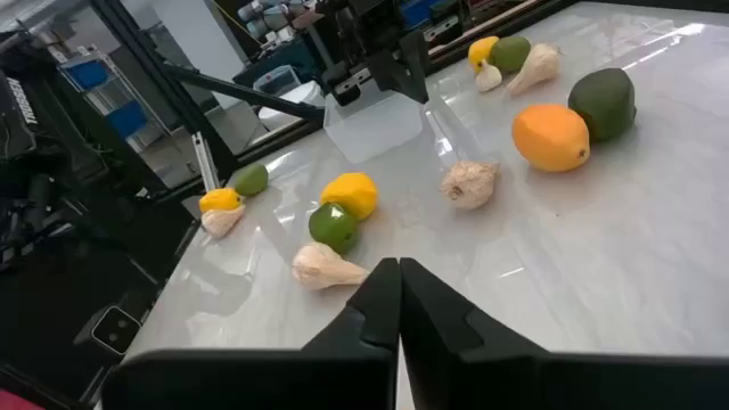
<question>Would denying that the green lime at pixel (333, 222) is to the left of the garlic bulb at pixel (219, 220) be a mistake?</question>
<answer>no</answer>
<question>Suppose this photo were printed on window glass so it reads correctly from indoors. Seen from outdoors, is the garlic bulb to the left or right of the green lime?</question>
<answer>right</answer>
